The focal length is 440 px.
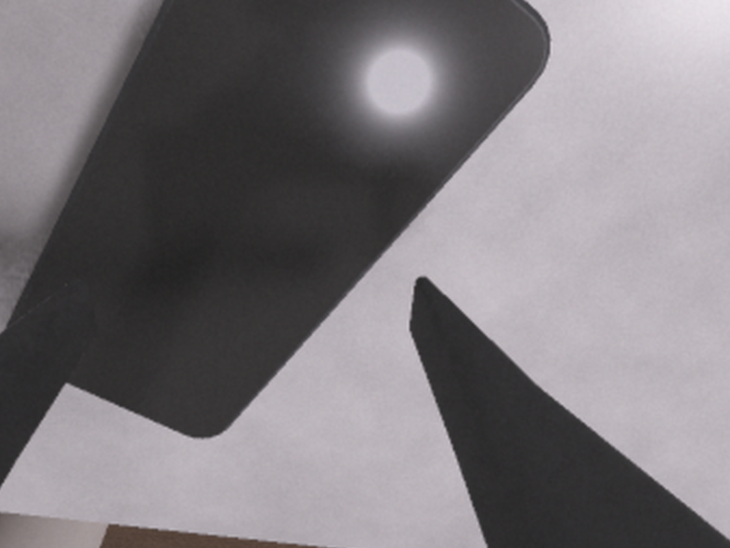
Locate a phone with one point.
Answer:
(280, 126)

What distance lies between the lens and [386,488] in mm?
178

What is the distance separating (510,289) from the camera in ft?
0.436

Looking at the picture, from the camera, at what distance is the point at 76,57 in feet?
0.276

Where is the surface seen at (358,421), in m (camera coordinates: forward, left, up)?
(0.157, 0.004, -0.048)

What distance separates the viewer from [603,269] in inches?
5.23

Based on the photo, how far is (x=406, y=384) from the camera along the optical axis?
149 millimetres

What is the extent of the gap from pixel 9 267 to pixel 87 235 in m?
0.033

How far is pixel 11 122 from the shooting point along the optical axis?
0.293 ft

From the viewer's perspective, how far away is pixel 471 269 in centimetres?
12.8

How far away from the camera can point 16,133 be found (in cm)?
9.1

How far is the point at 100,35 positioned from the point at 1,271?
2.86 inches

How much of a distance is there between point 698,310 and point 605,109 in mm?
72

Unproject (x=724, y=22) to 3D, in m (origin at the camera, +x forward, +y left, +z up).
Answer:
(0.100, -0.075, 0.054)
